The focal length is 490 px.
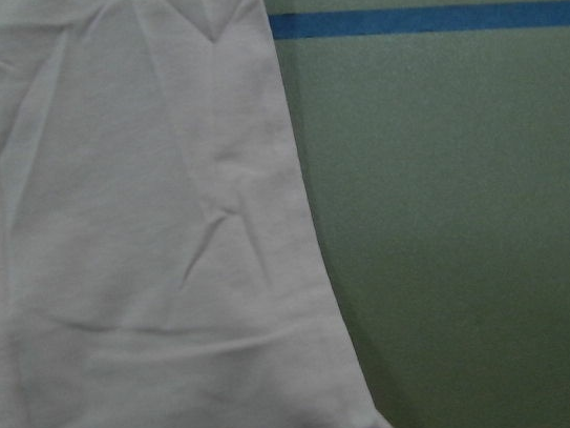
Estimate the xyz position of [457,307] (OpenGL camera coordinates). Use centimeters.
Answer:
(5.9, -3.2, -16.4)

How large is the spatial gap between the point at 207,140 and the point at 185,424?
96 mm

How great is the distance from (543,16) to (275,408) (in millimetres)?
168

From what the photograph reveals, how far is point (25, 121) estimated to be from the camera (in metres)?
0.177

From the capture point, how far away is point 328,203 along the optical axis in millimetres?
171

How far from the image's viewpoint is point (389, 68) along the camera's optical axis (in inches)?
6.93

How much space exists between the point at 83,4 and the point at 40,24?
1.7 centimetres

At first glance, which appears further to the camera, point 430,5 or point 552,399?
point 430,5

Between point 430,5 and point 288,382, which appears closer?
point 288,382

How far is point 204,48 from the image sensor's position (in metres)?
0.177

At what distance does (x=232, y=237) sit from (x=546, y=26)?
13.6 cm

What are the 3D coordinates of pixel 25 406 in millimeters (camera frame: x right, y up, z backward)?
(-87, -65, -164)

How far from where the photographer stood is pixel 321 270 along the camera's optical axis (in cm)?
16.5

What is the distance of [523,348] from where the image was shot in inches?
6.31

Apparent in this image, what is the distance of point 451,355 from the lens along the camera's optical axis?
16.2 centimetres

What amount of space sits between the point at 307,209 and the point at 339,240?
16mm

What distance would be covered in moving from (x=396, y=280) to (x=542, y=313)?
0.165ft

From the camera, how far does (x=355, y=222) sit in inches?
6.67

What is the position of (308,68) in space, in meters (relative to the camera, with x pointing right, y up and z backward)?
(0.008, 0.053, -0.178)

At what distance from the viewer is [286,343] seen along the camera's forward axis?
160mm
